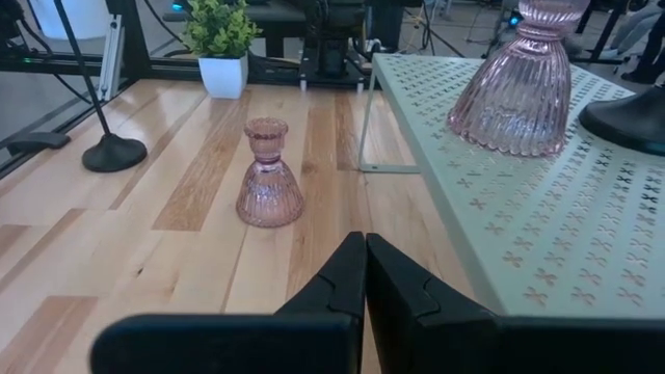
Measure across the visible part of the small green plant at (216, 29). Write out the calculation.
Real size: about 10.9 cm
Opposite edges: (185, 29), (259, 29)
Size in pixels = 259 - 185 = 74 px
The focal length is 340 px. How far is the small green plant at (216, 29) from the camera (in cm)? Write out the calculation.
Distance = focal length * real size / size in pixels = 340 * 10.9 / 74 = 50.1 cm
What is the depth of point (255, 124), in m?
0.301
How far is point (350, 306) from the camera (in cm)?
6.1
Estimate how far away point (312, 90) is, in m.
0.619
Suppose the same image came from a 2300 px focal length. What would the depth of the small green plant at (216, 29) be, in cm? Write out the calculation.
Distance = focal length * real size / size in pixels = 2300 * 10.9 / 74 = 338.8 cm
